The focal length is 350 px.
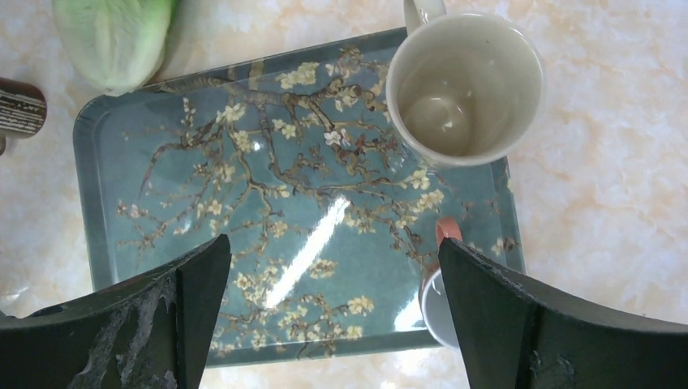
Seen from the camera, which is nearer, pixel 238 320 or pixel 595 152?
pixel 595 152

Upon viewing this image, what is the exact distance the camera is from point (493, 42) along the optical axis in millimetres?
221

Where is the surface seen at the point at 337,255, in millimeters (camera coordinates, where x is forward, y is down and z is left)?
(357, 60, 6)

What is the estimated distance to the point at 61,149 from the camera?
410 millimetres

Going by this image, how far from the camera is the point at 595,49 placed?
329 millimetres

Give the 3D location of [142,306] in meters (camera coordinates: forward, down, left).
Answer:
(0.083, 0.026, 0.048)

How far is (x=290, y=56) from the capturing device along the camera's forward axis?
1.165 ft

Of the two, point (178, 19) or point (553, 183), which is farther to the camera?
point (178, 19)

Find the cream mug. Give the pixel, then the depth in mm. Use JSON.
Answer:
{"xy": [464, 81], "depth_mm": 288}

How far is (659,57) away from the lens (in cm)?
32.1

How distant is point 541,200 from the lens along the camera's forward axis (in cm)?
33.6

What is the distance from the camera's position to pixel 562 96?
0.33 metres

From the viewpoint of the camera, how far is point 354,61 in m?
0.36

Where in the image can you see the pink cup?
(438, 300)

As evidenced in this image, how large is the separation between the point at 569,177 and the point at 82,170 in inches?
20.07

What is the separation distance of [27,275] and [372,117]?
44.8cm

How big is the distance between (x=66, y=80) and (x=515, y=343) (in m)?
0.52

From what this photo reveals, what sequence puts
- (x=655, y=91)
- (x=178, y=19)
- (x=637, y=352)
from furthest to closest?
(x=178, y=19)
(x=655, y=91)
(x=637, y=352)

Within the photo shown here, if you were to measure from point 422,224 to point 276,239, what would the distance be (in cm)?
15.0
